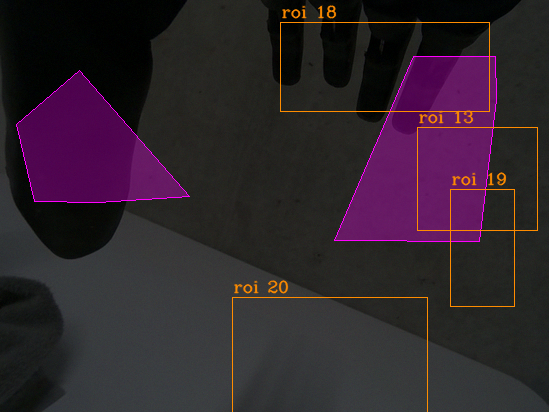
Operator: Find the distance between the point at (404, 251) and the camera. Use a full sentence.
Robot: The estimated depth of the point at (404, 251) from the camera is 63.6 centimetres.
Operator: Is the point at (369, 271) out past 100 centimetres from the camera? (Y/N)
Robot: N.
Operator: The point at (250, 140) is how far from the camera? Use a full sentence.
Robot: From the lens, the point at (250, 140) is about 69.6 centimetres away.
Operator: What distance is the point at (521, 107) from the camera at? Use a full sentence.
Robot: The distance between the camera and the point at (521, 107) comes out to 54.9 centimetres.
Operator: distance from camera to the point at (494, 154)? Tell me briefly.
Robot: The camera depth at the point at (494, 154) is 57.0 centimetres.
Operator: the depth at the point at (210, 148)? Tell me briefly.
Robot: The point at (210, 148) is at a depth of 72.5 centimetres.
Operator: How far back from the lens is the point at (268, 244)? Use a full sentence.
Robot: In this image, the depth of the point at (268, 244) is roughly 71.6 centimetres.
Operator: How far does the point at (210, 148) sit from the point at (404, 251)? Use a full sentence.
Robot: The Euclidean distance from the point at (404, 251) to the point at (210, 148) measures 44.3 centimetres.
